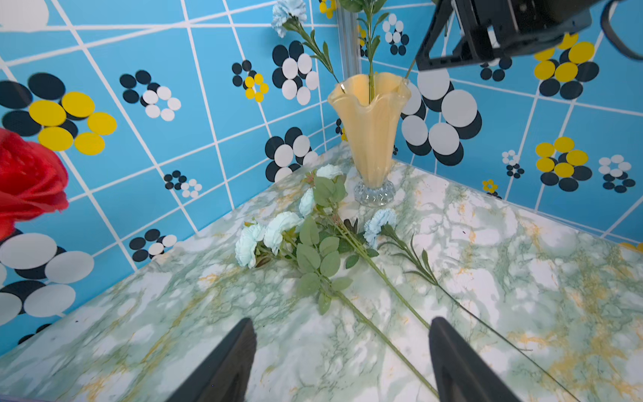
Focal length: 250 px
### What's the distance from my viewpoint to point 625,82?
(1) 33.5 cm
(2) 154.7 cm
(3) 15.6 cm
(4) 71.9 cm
(1) 33.5 cm

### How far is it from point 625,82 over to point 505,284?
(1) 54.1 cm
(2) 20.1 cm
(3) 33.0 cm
(3) 33.0 cm

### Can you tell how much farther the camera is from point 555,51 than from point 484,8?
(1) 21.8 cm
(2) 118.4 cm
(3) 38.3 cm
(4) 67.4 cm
(1) 21.8 cm

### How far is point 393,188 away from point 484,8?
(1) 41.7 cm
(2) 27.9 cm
(1) 41.7 cm

